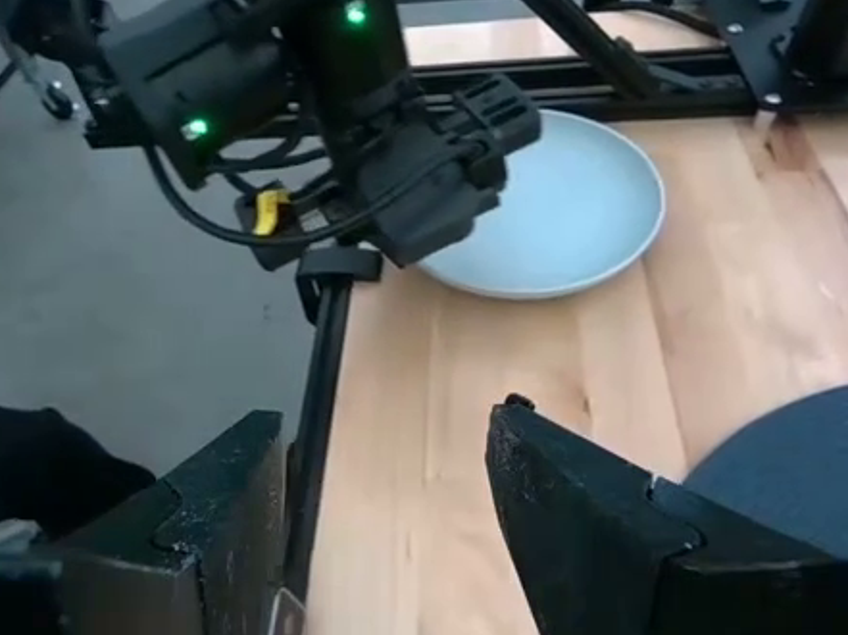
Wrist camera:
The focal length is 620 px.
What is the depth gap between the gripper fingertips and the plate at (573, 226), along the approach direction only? About 0.341 m.
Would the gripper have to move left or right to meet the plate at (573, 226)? Right.
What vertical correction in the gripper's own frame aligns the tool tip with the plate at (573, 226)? 0.040 m down.
